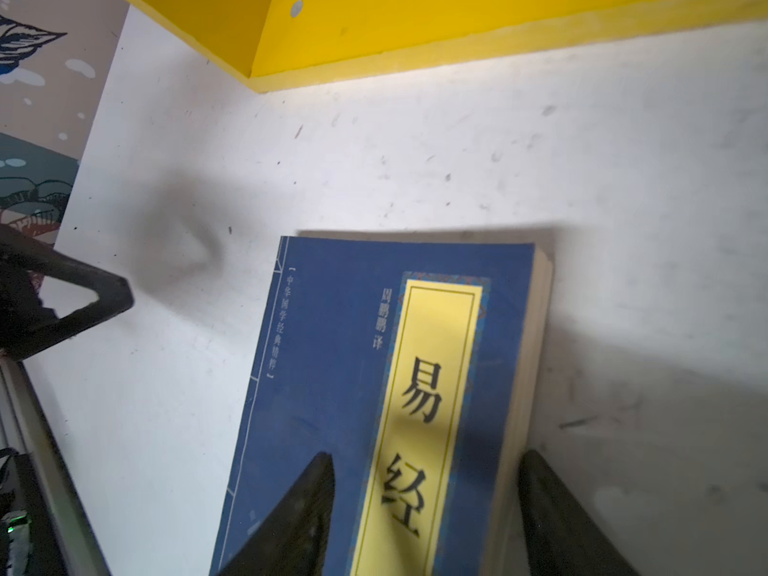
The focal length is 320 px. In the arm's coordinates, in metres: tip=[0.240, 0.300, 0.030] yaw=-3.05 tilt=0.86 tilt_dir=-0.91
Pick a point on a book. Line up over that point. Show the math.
Book: at (394, 377)
Going straight down, the gripper lands at: (423, 468)
Error right in the picture ≈ -0.011 m
Error up in the picture ≈ 0.024 m
Picture right, in the arm's axes = (cos(yaw), sin(yaw)) = (cos(-3.05), sin(-3.05)) = (-0.996, -0.091)
Picture up, in the arm's axes = (-sin(yaw), cos(yaw)) = (0.091, -0.996)
Move = error right * picture right + error up * picture up = -0.011 * (-0.996, -0.091) + 0.024 * (0.091, -0.996) = (0.013, -0.023) m
New position = tip + move = (0.240, 0.300) + (0.013, -0.023) = (0.253, 0.277) m
Distance to move = sqrt(0.013^2 + (-0.023)^2) = 0.026 m
Lined up already (within 0.02 m)? 0.026 >= 0.02, so no
